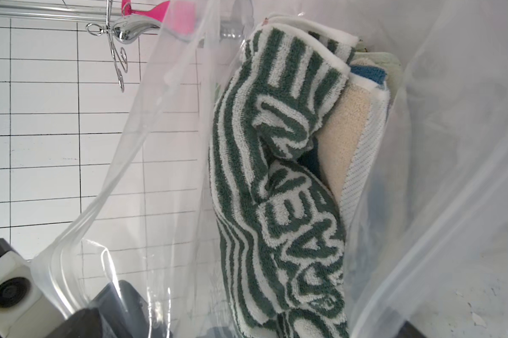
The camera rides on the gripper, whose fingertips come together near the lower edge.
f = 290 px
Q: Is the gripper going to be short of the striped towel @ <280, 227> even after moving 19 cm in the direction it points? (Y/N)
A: N
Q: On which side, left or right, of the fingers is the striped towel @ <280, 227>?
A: right
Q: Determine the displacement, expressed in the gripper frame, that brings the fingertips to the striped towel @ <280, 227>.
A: right 3.0 cm; down 4.8 cm; forward 10.7 cm
